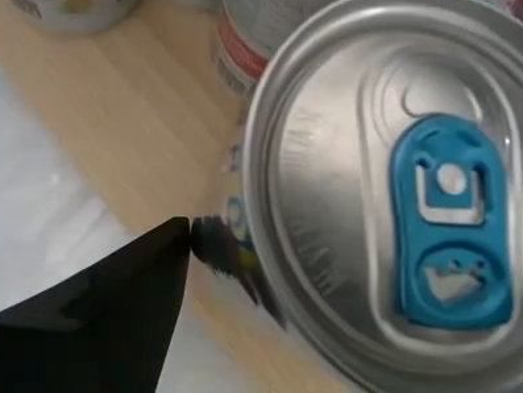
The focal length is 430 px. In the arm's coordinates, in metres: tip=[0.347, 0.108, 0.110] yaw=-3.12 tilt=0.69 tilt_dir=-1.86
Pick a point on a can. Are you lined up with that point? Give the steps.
Can: pixel (428, 183)
Where the gripper would land, going straight down: (300, 234)
Offset right in the image ≈ 0.000 m
Offset up in the image ≈ -0.001 m
Image right, in the arm's axes = (cos(yaw), sin(yaw)) = (cos(-3.12), sin(-3.12)) = (-1.000, -0.022)
Image up, in the arm's axes = (-sin(yaw), cos(yaw)) = (0.022, -1.000)
Move = offset right × image right + offset up × image up = 0.000 × (-1.000, -0.022) + (-0.001) × (0.022, -1.000) = (0.000, 0.001) m
Target = tip + move = (0.347, 0.108) + (0.000, 0.001) = (0.347, 0.109) m
Length of the move = √(0.000² + 0.001²) = 0.001 m
Lined up (within 0.02 m)? 0.001 < 0.02, so yes
